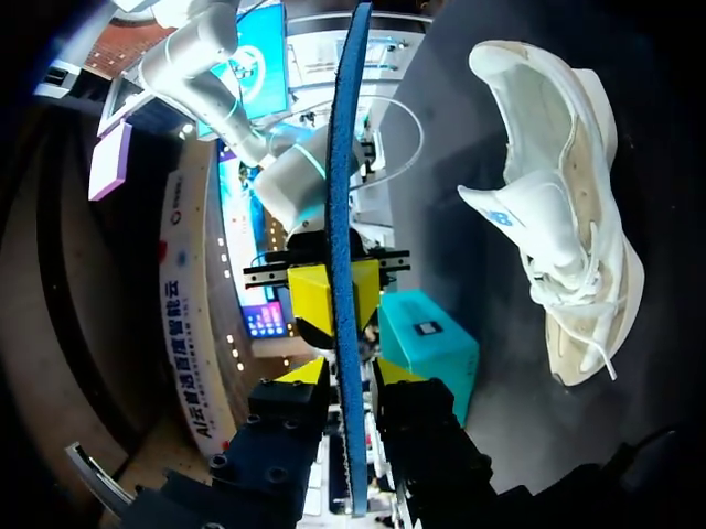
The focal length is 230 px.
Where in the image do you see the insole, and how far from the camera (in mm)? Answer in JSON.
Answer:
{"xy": [346, 165], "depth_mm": 62}

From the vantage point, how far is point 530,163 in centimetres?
13.2

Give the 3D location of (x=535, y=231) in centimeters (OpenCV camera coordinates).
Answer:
(8.4, -1.7, 8.1)

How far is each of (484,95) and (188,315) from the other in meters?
6.180

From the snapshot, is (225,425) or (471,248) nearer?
(471,248)

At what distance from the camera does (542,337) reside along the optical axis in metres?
0.209

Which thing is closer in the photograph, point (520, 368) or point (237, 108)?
point (520, 368)

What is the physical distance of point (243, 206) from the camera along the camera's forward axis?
18.610 ft

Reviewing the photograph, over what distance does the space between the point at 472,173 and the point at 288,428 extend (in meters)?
0.405

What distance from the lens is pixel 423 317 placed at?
519 mm

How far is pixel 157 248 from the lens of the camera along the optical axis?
4352 mm

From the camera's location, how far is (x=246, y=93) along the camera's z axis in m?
1.069

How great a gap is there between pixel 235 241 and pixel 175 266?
6.077 ft

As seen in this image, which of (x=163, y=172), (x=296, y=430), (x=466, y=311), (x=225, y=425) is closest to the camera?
(x=296, y=430)

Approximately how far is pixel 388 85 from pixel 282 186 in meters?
1.477

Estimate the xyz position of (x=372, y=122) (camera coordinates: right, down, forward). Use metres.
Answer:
(0.360, -2.536, 3.442)

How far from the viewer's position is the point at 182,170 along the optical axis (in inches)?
166.97

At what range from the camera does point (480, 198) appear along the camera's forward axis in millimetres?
93
